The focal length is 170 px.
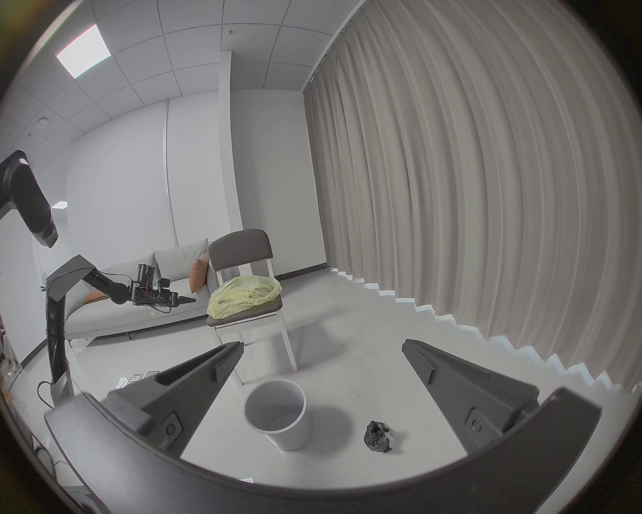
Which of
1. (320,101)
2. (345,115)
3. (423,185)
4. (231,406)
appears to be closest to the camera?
(231,406)

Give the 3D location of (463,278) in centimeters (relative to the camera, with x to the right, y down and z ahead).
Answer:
(86.9, 12.9, 86.7)

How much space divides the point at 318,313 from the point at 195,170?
2.264 metres

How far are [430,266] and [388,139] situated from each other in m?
1.030

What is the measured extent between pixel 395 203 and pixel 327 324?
1081mm

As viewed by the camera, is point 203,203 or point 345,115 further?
point 203,203

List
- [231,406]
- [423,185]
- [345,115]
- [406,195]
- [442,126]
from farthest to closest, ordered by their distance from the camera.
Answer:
[345,115], [406,195], [423,185], [442,126], [231,406]

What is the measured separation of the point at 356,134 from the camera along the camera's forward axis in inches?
58.04

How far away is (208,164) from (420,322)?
2811 millimetres

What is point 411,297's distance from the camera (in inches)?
54.41

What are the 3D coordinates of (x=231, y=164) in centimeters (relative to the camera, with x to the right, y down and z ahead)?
(-82.5, -85.7, 137.8)

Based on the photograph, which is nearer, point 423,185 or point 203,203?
point 423,185

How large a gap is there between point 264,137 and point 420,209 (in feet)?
7.393

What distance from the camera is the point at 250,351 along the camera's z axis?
106.5 cm

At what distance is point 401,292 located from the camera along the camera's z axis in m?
1.423

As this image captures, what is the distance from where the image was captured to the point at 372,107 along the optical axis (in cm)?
121.5

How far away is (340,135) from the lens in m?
1.666

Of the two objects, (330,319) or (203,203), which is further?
(203,203)

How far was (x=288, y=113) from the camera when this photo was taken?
2145mm

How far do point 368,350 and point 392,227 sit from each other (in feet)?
3.247

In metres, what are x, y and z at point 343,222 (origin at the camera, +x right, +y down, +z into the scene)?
(0.273, -0.415, 2.009)

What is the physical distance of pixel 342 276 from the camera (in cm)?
231.0

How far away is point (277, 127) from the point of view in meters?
2.128
